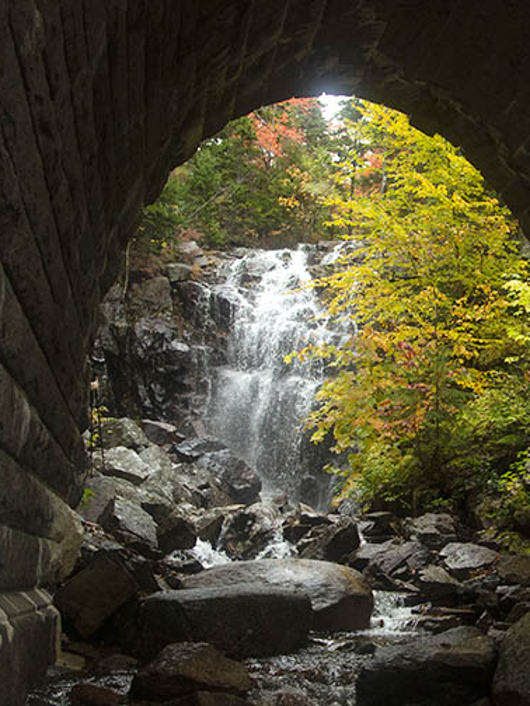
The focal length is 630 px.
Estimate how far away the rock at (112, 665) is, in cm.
468.4
